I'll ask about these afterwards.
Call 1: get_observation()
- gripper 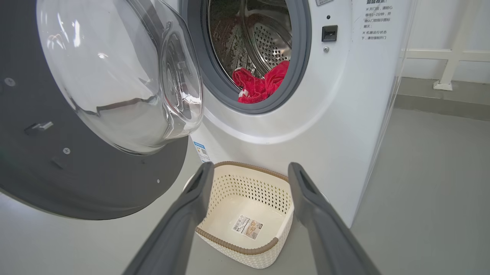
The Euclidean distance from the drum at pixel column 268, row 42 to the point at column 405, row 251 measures 70 centimeters.
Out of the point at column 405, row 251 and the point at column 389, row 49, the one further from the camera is the point at column 405, row 251.
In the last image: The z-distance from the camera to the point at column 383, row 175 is 58 centimeters.
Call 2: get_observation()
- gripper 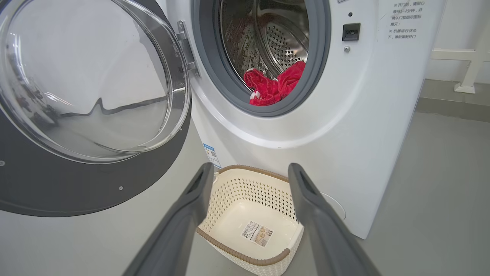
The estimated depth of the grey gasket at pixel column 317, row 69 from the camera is 30 centimeters.
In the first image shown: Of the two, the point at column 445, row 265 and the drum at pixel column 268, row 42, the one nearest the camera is the point at column 445, row 265.
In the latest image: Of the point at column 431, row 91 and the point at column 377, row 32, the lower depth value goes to the point at column 377, row 32.
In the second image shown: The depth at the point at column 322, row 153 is 37 centimeters.
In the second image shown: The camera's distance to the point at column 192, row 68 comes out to 50 centimeters.
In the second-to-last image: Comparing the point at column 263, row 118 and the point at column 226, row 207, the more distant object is the point at column 226, row 207.
